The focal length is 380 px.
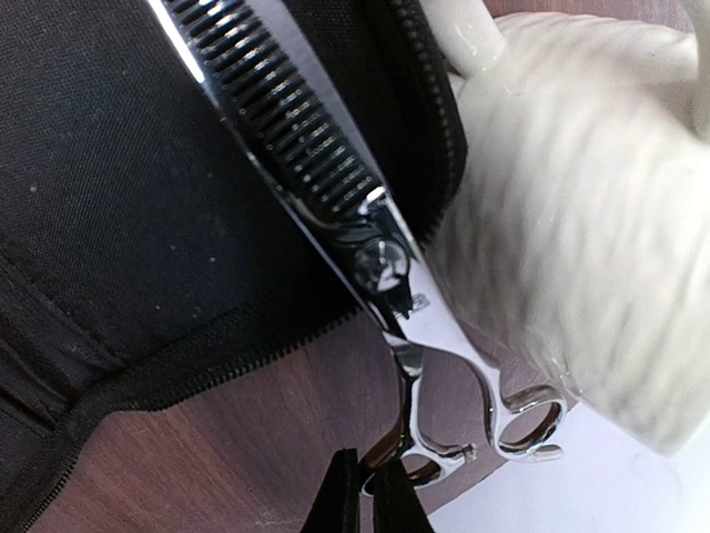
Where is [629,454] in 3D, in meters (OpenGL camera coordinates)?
(0.270, -0.191, -0.276)

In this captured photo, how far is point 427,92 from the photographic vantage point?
0.221 ft

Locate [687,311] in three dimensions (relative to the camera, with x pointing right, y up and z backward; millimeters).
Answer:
(46, -7, -39)

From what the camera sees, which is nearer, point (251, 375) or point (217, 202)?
point (217, 202)

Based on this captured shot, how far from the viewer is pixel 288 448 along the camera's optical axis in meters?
0.121

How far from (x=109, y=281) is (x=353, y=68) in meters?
0.071

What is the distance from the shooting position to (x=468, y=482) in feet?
0.766

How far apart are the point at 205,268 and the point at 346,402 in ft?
0.230

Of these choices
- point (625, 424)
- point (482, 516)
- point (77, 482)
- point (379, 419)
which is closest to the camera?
point (625, 424)

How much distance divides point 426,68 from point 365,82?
16 mm

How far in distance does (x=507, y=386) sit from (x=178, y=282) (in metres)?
0.167

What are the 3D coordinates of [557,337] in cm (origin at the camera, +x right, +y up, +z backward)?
(3.8, -1.4, -6.4)

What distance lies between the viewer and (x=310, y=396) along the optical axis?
4.48 inches

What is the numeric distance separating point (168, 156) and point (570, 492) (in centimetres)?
38.0

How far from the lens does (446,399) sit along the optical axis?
15.5 cm

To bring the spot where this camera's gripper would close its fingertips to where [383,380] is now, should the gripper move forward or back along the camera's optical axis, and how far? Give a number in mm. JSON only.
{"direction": "forward", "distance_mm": 35}

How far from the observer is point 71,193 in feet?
0.194

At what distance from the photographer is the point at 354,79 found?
2.96 inches

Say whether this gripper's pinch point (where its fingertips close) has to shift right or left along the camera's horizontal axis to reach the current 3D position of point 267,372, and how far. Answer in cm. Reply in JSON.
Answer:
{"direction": "left", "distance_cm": 2.8}

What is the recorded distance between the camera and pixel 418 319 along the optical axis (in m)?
0.070

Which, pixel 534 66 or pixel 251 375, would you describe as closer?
pixel 534 66

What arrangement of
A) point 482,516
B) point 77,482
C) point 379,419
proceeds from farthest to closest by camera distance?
point 482,516 > point 379,419 > point 77,482

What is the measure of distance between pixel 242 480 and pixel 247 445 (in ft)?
0.068

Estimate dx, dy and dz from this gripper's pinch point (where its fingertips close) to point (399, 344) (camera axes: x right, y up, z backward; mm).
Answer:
(6, 39, 20)

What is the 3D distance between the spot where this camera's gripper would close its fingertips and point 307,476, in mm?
57

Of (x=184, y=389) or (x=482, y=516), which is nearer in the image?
(x=184, y=389)

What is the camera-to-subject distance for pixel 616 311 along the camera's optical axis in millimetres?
50
